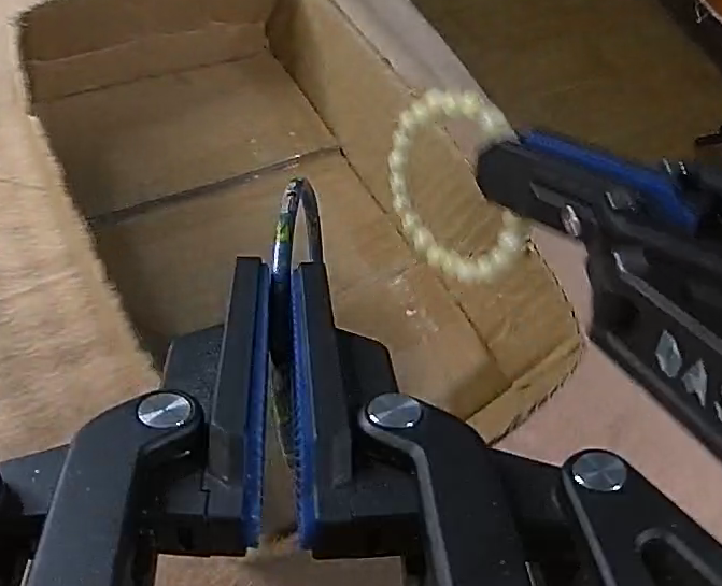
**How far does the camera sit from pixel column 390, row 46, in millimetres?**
That's 439mm.

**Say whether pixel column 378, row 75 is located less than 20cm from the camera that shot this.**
No.

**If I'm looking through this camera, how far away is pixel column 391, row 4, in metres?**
Approximately 0.472m.

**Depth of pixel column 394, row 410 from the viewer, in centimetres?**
Roughly 8.7cm.

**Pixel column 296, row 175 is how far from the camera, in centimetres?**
About 34.1cm.

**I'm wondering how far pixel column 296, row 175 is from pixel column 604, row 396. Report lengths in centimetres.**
The distance is about 21.1cm.

